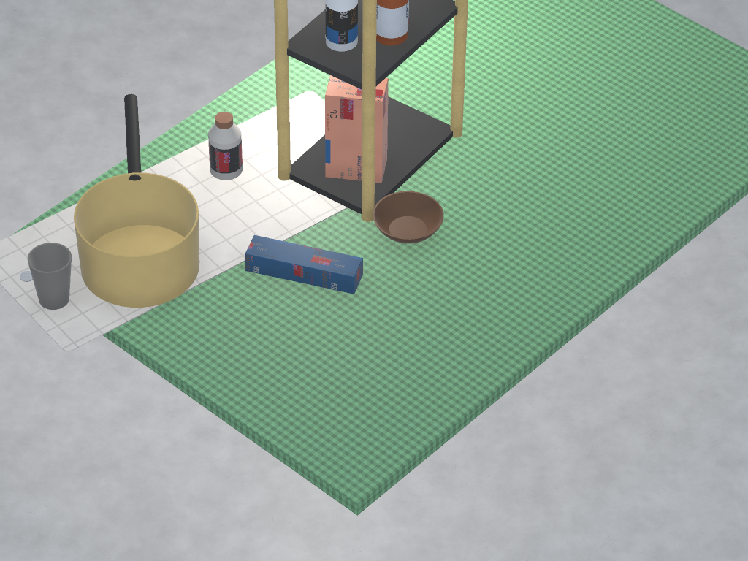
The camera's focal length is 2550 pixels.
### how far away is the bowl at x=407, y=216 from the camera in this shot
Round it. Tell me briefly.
About 4.3 m from the camera.

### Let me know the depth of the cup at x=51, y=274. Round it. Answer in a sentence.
It's about 4.0 m away.

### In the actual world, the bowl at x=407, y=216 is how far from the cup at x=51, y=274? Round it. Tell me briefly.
Close to 0.6 m.

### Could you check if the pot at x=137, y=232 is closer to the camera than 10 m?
yes

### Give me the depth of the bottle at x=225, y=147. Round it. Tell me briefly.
About 4.3 m.

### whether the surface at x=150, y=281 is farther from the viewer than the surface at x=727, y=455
no

